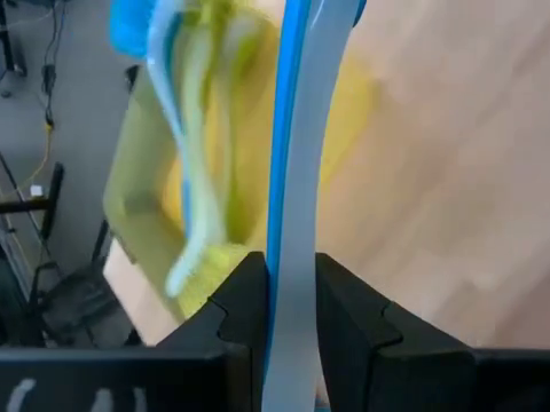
direct distance the spot at pixel (x=116, y=132)–the blue dish brush at (x=291, y=150): 219cm
the spot at pixel (x=367, y=131) depth (from camera): 27cm
the blue dish brush at (x=291, y=150) depth value: 9cm
farther of the spot at pixel (x=531, y=100) and the spot at pixel (x=352, y=223): the spot at pixel (x=352, y=223)
real distance the spot at pixel (x=531, y=100) to the spot at pixel (x=311, y=279): 20cm
distance from camera to the spot at pixel (x=116, y=132): 205cm
lens-to-spot at pixel (x=311, y=279) distance: 9cm
